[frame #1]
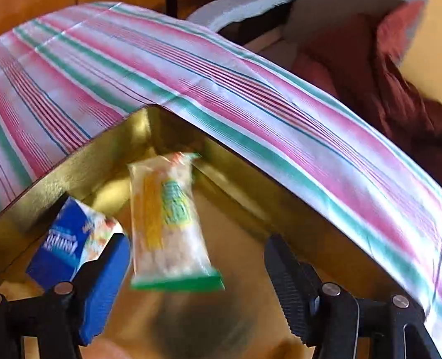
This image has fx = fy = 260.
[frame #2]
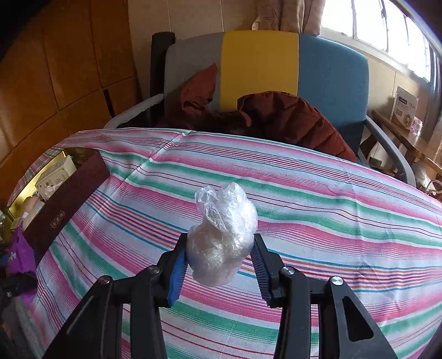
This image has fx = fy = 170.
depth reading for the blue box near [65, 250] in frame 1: 14.8 cm
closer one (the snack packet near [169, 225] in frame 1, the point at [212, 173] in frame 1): the snack packet near [169, 225] in frame 1
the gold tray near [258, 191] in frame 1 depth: 18.1 cm
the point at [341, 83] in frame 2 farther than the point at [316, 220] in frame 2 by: 32.1 cm
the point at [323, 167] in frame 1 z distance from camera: 23.1 cm
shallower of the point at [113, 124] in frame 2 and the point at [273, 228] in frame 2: the point at [273, 228] in frame 2
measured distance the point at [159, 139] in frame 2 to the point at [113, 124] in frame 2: 50.5 cm
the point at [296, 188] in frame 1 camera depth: 21.9 cm
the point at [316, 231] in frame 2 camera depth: 17.5 cm
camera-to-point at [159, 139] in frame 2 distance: 34.9 cm
